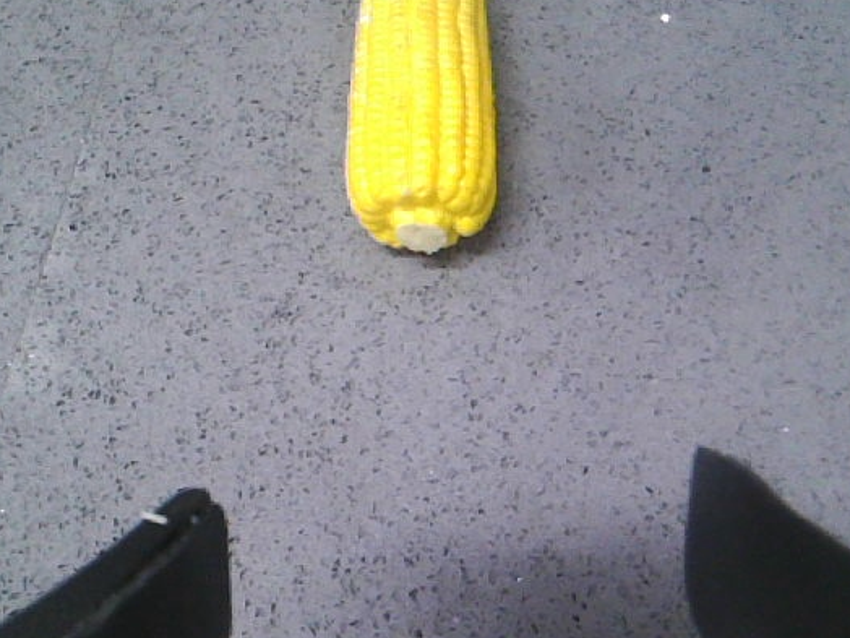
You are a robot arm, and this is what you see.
How far do I shift left or right to line up with the corn? Measure in meters. Use a full sentence.
=> The sideways correction needed to align the end effector with the corn is 0.012 m left.
Advance the TCP 0.099 m along its approach direction: would it remain short of the corn?
=> yes
